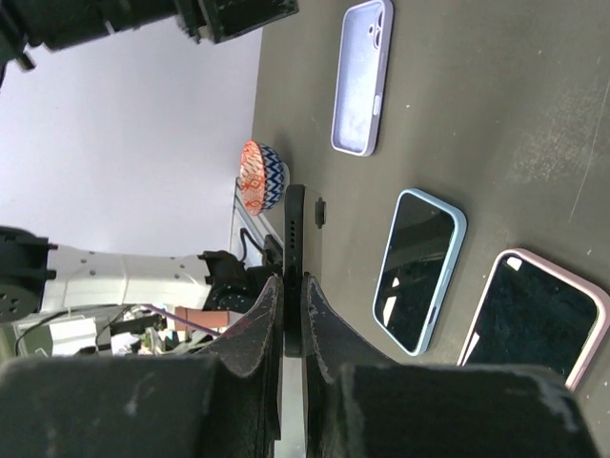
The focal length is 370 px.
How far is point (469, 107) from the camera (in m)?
0.29
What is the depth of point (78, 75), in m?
0.60
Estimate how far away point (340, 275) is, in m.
0.48
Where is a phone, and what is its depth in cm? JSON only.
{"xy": [429, 228], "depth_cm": 32.5}
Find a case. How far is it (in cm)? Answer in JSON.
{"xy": [367, 21], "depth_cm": 38.6}
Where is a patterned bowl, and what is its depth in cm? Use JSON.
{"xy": [263, 172], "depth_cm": 53.6}
